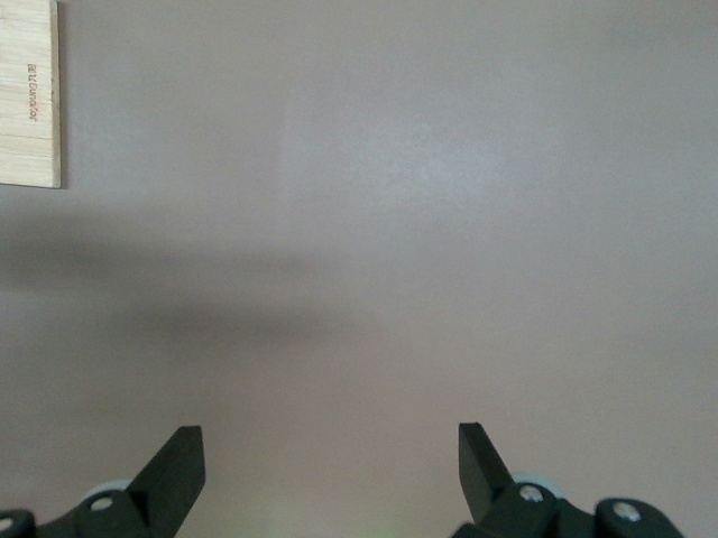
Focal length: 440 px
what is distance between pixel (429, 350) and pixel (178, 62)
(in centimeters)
53 cm
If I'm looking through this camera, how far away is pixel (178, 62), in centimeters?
57 cm
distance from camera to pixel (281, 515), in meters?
0.69 m
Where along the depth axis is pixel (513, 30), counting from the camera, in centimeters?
58 cm
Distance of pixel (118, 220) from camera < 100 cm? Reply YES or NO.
YES
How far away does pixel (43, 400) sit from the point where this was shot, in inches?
25 in
